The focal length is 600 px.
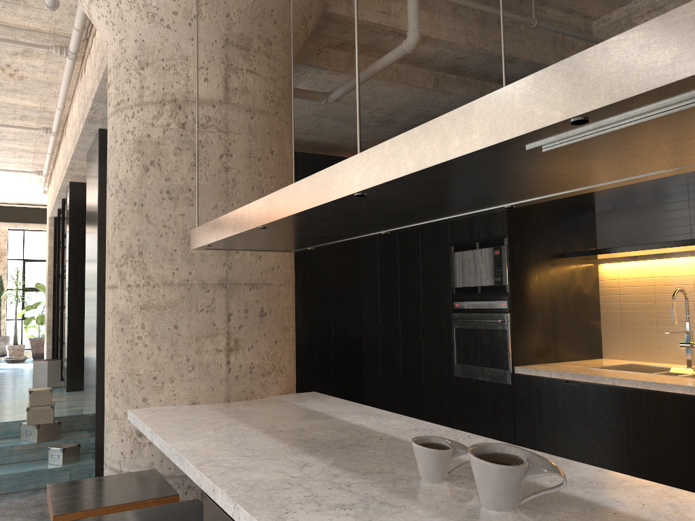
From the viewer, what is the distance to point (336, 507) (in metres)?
1.44

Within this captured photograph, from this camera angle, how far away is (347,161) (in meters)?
1.47

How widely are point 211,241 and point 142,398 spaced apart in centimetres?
106

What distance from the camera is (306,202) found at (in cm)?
168

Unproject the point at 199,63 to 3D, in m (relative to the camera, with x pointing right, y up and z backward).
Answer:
(-0.77, 1.03, -3.14)

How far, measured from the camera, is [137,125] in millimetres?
3155

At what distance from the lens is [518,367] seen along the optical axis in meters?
4.44

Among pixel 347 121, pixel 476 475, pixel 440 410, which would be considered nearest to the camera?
pixel 476 475

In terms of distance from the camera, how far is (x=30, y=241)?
12.7 meters

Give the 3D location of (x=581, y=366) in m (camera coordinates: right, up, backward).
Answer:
(1.71, -0.78, -4.39)

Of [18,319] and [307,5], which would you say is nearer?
[307,5]

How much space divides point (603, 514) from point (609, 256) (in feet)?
12.2

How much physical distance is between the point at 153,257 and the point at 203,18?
1.28 meters

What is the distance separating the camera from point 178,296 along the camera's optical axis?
3.04 metres

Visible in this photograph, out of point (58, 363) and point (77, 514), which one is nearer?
point (77, 514)

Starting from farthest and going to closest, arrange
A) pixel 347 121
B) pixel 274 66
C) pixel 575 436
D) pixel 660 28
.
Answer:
pixel 347 121, pixel 575 436, pixel 274 66, pixel 660 28

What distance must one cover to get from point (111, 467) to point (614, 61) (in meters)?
3.13

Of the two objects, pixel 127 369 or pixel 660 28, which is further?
pixel 127 369

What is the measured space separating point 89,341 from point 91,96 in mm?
2312

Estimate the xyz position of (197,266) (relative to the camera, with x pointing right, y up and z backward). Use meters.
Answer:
(-0.76, -0.03, -3.06)

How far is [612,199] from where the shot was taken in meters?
4.46

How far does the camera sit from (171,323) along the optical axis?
303cm

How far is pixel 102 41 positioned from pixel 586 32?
383cm
